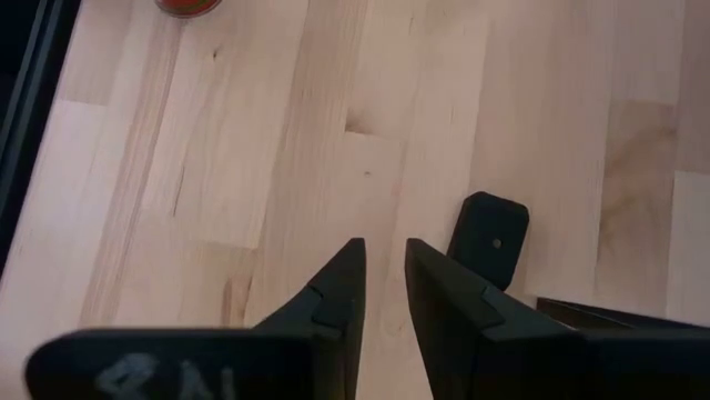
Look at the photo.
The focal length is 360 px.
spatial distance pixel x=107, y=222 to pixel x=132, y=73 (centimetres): 11.9
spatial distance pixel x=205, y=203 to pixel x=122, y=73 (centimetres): 12.9
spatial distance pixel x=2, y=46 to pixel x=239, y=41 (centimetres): 19.6
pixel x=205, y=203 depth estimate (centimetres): 26.4
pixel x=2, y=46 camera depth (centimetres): 28.8
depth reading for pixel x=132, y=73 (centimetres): 28.1
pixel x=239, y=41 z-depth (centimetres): 28.0
